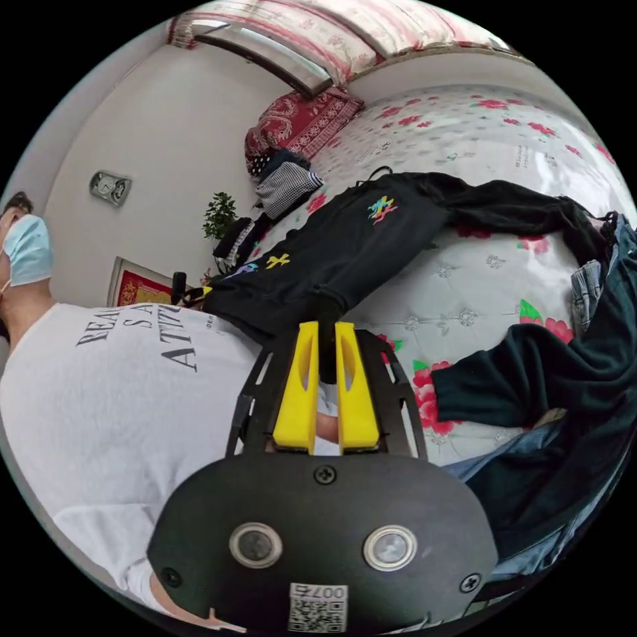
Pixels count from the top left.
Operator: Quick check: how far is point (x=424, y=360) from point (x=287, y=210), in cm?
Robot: 113.8 cm
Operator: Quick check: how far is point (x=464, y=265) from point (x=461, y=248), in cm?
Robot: 4.8 cm
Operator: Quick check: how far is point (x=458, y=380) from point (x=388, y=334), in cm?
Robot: 18.2 cm
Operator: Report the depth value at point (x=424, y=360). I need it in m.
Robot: 0.340 m
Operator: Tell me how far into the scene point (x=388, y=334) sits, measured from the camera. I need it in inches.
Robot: 16.3 in
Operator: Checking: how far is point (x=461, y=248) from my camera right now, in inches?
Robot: 13.7 in
